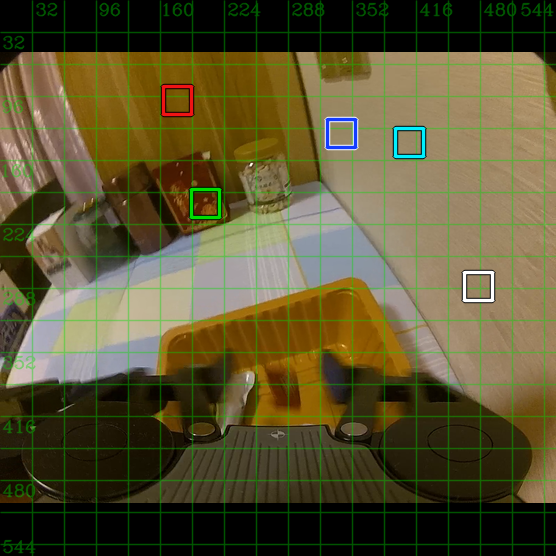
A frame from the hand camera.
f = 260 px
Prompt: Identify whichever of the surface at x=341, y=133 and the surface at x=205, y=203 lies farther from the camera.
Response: surface at x=205, y=203

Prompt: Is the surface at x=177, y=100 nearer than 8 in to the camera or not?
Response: no

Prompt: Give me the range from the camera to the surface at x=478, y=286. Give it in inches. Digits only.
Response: 6.3

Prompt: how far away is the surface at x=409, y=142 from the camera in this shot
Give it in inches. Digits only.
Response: 7.6

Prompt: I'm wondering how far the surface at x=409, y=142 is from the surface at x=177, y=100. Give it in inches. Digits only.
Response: 18.5

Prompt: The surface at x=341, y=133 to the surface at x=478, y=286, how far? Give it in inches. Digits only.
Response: 12.7

